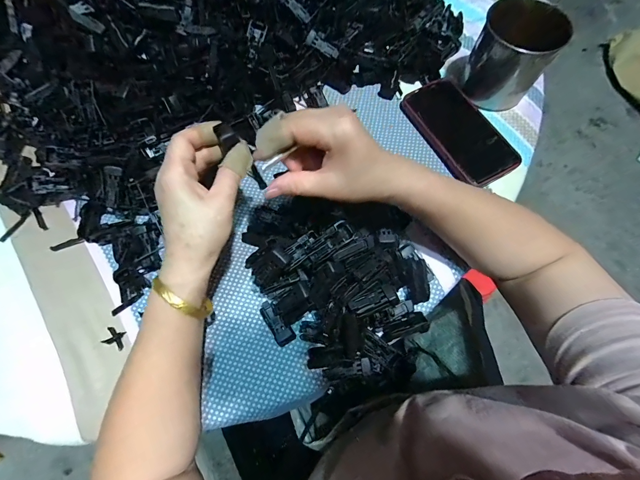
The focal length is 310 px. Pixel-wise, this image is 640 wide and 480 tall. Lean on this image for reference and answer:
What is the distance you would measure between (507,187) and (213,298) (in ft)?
1.339

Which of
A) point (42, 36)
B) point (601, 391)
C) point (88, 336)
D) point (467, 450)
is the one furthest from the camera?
point (42, 36)

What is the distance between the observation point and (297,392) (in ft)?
1.015

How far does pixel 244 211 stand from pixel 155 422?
0.739ft

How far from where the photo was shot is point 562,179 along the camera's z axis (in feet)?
4.235

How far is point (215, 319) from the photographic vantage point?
1.088 feet

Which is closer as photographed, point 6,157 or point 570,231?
point 6,157

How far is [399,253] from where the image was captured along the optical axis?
322 mm

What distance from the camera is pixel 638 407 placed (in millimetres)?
189

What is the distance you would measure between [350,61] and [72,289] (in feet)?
1.448

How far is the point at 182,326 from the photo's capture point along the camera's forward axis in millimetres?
261

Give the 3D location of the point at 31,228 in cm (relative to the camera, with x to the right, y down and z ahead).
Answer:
(-35.1, -1.4, 37.1)

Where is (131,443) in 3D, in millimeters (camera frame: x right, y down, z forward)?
(-153, 165, 248)

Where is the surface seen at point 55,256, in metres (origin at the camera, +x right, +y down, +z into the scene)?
(-0.310, 0.019, 0.357)

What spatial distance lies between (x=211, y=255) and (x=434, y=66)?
390 millimetres

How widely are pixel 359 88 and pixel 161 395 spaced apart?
0.432m

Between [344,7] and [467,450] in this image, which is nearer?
[467,450]

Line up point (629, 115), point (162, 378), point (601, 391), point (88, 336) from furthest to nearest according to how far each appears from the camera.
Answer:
point (629, 115)
point (88, 336)
point (162, 378)
point (601, 391)

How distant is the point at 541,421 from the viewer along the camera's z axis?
226 millimetres

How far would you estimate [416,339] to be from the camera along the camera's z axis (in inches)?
21.40

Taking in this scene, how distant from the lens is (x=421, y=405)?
0.314m

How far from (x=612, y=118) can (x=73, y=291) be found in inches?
82.66

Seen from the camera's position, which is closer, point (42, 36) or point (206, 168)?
point (206, 168)
